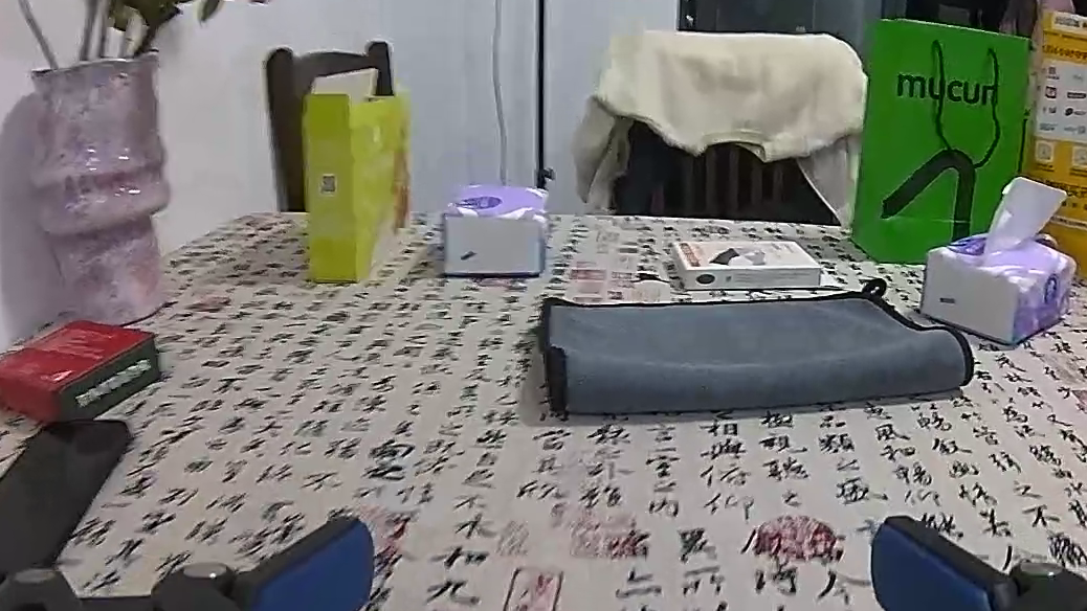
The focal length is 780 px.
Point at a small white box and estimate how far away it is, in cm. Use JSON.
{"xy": [741, 264], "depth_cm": 72.6}
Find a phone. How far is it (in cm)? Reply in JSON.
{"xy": [41, 498], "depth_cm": 33.7}
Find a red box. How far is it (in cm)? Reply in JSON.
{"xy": [74, 369], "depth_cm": 43.5}
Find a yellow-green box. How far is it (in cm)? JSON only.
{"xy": [350, 188], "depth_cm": 68.7}
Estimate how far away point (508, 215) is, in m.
0.72
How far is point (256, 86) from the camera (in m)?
1.00
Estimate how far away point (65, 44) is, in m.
0.58
